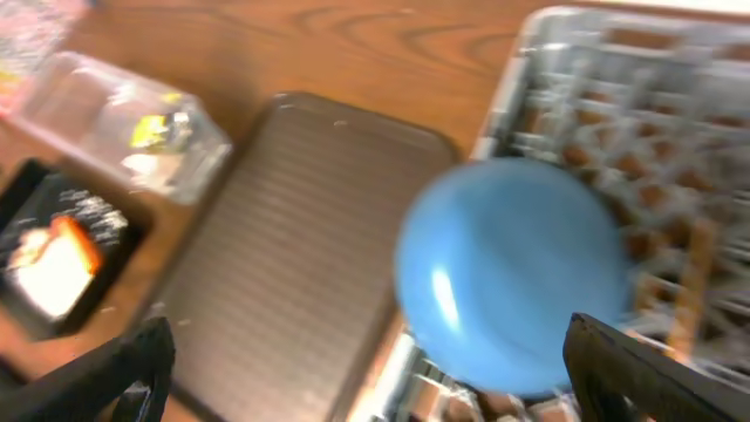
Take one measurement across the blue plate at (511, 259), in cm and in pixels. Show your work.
Physical span ≈ 18.0 cm
Edges: (435, 362), (579, 182)
Apparent span = sqrt((579 - 435)^2 + (362 - 182)^2) = 231 px
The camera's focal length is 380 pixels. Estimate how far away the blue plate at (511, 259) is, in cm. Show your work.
Distance = focal length * physical span / apparent span = 380 * 18.0 / 231 = 29.6 cm
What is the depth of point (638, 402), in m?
0.067
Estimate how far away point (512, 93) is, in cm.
36.2
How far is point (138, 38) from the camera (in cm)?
70.4
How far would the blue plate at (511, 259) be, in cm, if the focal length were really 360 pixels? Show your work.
Distance = focal length * physical span / apparent span = 360 * 18.0 / 231 = 28.1 cm
